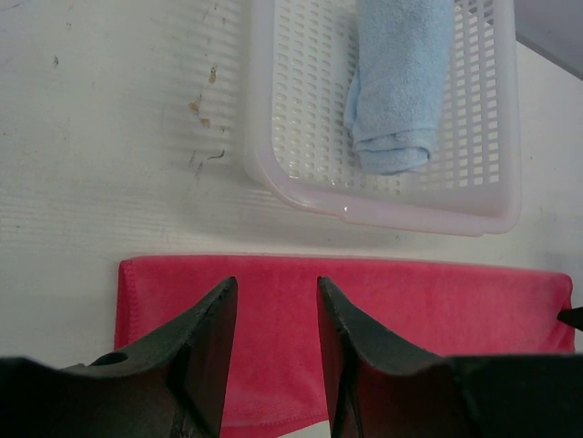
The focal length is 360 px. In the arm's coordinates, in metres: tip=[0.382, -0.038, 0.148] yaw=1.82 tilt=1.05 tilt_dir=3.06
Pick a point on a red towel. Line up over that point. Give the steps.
Red towel: pixel (452, 309)
Going straight down, the gripper lands at: (197, 274)
Error right in the picture ~ 0.280 m
Error up in the picture ~ -0.041 m
Picture right, in the arm's axes = (cos(yaw), sin(yaw)) = (cos(1.82), sin(1.82)) = (-0.247, 0.969)
Picture up, in the arm's axes = (-sin(yaw), cos(yaw)) = (-0.969, -0.247)
Move = error right * picture right + error up * picture up = 0.280 * (-0.247, 0.969) + (-0.041) * (-0.969, -0.247) = (-0.029, 0.281) m
Goal = tip + move = (0.382, -0.038) + (-0.029, 0.281) = (0.353, 0.243) m
Length of the move = sqrt((-0.029)**2 + 0.281**2) = 0.282 m
Already lined up (within 0.02 m)? 0.282 >= 0.02, so no
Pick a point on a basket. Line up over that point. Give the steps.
Basket: pixel (465, 193)
Going straight down, the gripper lands at: (197, 274)
Error right in the picture ~ 0.240 m
Error up in the picture ~ 0.075 m
Picture right, in the arm's axes = (cos(yaw), sin(yaw)) = (cos(1.82), sin(1.82)) = (-0.247, 0.969)
Picture up, in the arm's axes = (-sin(yaw), cos(yaw)) = (-0.969, -0.247)
Move = error right * picture right + error up * picture up = 0.240 * (-0.247, 0.969) + 0.075 * (-0.969, -0.247) = (-0.132, 0.214) m
Goal = tip + move = (0.382, -0.038) + (-0.132, 0.214) = (0.250, 0.176) m
Length of the move = sqrt((-0.132)**2 + 0.214**2) = 0.251 m
Already lined up (within 0.02 m)? 0.251 >= 0.02, so no
